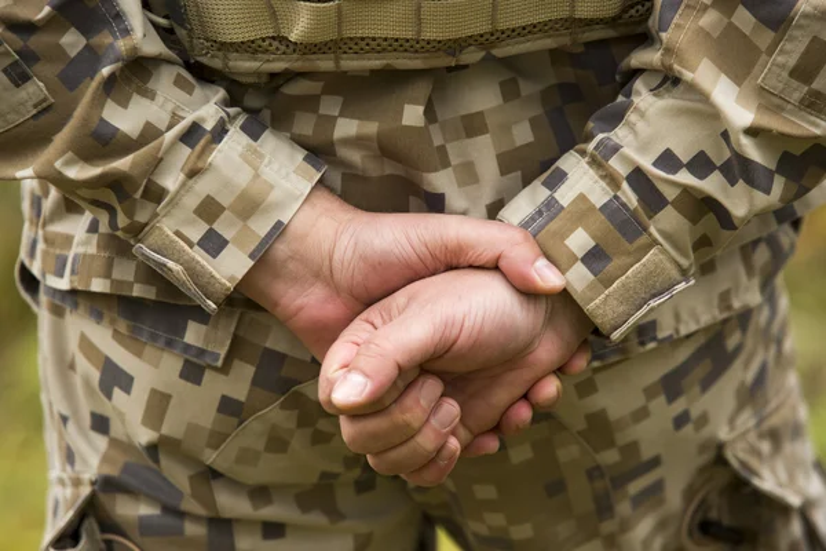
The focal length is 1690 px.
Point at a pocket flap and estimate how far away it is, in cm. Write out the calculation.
Position in the image: (157, 323)
Edge pixels: (43, 292), (231, 340)
Size in pixels = √((231 - 43)² + (340 - 292)²) = 194 px
Actual size ≈ 9.5 cm
Depth = focal length · actual size / size in pixels = 1690 · 9.5 / 194 = 82.8 cm
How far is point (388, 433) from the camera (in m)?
0.761
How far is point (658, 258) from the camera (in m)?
0.777
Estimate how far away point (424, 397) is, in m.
0.763
